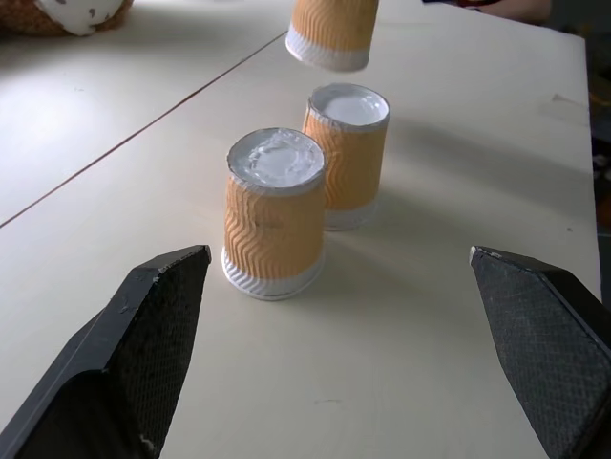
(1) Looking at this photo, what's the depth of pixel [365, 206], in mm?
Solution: 278 mm
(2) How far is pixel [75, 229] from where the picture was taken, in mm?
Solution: 258 mm
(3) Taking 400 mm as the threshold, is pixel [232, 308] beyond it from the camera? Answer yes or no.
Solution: no
